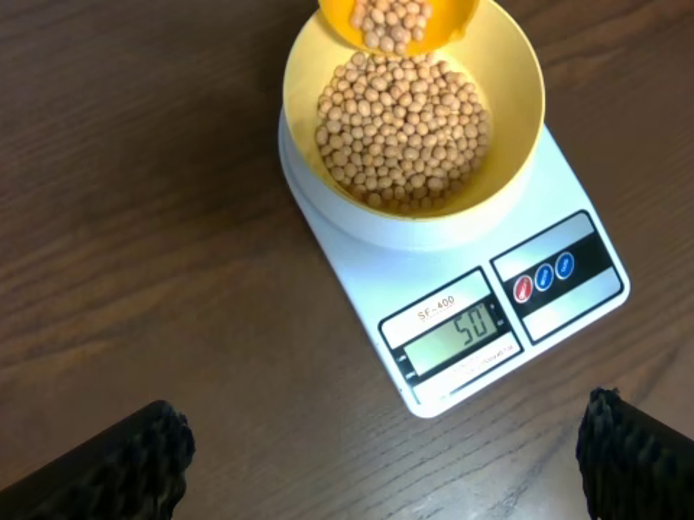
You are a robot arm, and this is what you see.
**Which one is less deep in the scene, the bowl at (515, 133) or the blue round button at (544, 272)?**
bowl

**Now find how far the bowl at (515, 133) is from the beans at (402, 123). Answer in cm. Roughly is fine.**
6

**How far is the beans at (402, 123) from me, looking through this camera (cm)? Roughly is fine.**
24

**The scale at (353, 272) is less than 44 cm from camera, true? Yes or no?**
Yes

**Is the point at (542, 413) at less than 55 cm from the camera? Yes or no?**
Yes

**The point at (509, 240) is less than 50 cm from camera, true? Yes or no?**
Yes

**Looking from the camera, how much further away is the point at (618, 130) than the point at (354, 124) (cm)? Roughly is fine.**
5

